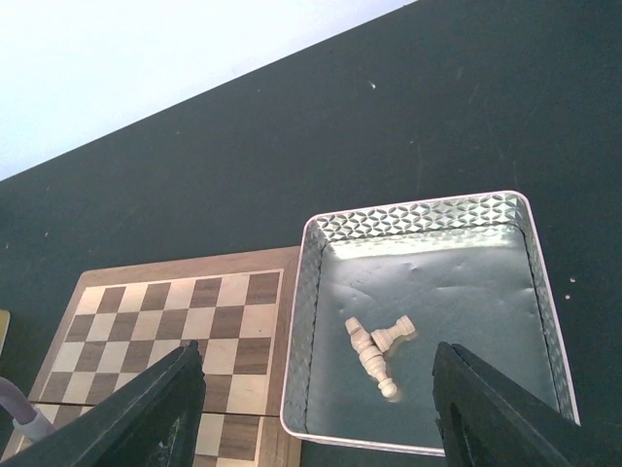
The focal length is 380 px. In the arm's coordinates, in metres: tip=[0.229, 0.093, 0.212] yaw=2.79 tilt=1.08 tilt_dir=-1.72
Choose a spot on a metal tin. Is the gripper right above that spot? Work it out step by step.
Metal tin: at (452, 263)
Going straight down, the gripper lands at: (421, 442)
Offset right in the picture ≈ 0.044 m
Offset up in the picture ≈ 0.127 m
Picture right, in the arm's axes = (cos(yaw), sin(yaw)) = (cos(2.79), sin(2.79)) = (-0.939, 0.344)
Picture up, in the arm's axes = (-sin(yaw), cos(yaw)) = (-0.344, -0.939)
Move = offset right * picture right + offset up * picture up = 0.044 * (-0.939, 0.344) + 0.127 * (-0.344, -0.939) = (-0.085, -0.104) m
Goal = tip + move = (0.229, 0.093) + (-0.085, -0.104) = (0.144, -0.011) m
Length of the move = sqrt((-0.085)^2 + (-0.104)^2) = 0.134 m
Lined up (within 0.02 m)? 0.134 >= 0.02, so no
